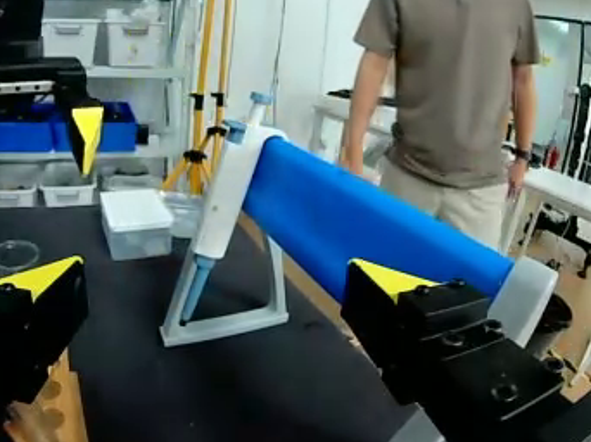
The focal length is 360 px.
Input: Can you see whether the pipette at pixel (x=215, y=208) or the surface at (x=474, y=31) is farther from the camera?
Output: the surface at (x=474, y=31)
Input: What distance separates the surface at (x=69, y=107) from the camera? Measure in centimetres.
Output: roughly 17.9cm
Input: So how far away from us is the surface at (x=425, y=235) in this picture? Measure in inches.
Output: roughly 6.9in
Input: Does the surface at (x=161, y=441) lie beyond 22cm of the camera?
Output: yes
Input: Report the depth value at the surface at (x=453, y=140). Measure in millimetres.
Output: roughly 816mm
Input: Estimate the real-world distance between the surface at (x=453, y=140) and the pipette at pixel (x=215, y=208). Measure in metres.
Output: roughly 0.714m
